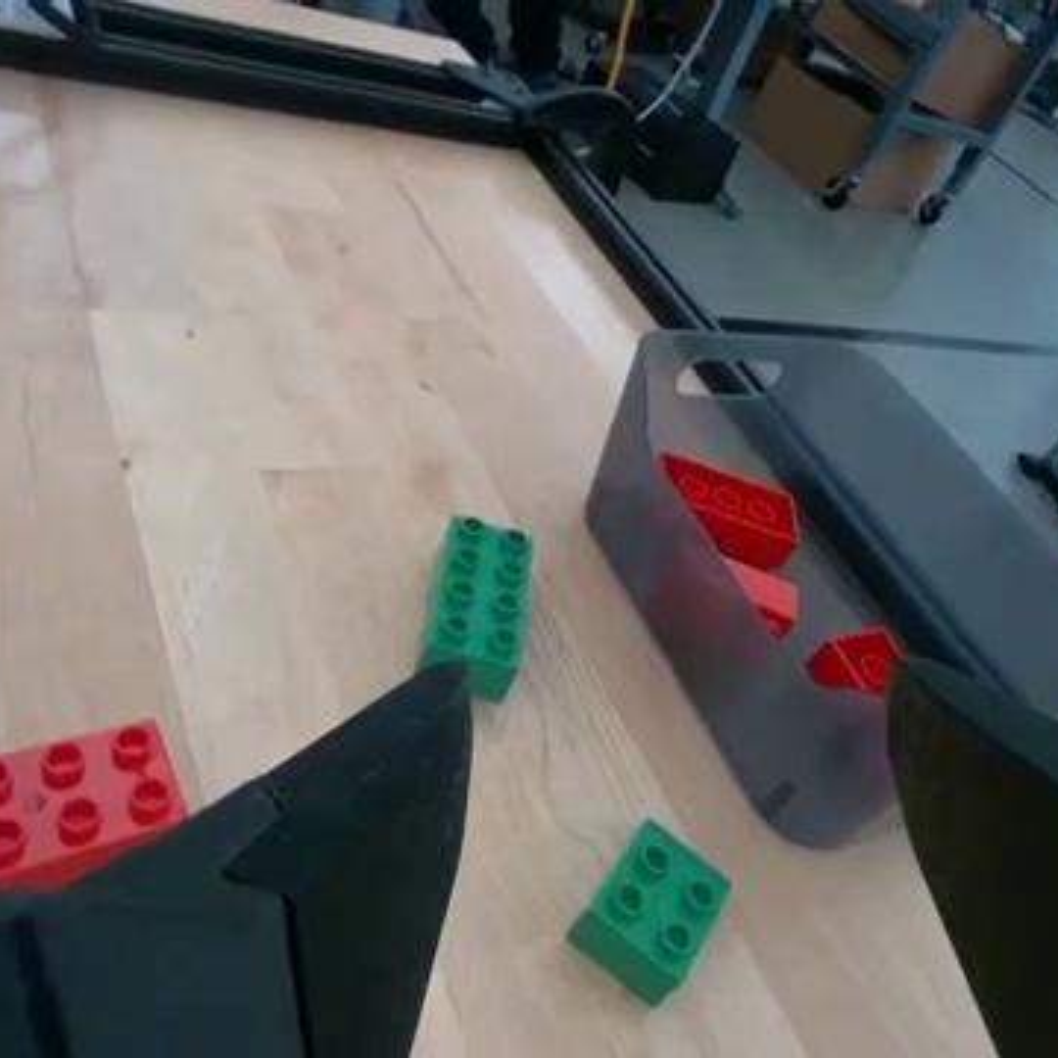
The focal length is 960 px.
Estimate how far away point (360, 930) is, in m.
0.070
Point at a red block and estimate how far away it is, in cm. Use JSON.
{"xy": [13, 821], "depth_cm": 22.1}
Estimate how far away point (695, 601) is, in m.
0.343
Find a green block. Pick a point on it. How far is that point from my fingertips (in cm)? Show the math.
Where the fingertips would meet: at (677, 698), depth ≈ 10.9 cm
Green block: at (642, 930), depth ≈ 26.0 cm
Ahead = object depth - fingertip depth = 26.0 - 10.9 = 15.1 cm
Right of the fingertips ≈ 0.5 cm
Down from the fingertips ≈ 8.9 cm
Total distance = sqrt(ahead^2 + right^2 + down^2) = sqrt(15.1^2 + 0.5^2 + 8.9^2) = 17.5 cm
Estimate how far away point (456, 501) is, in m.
0.381
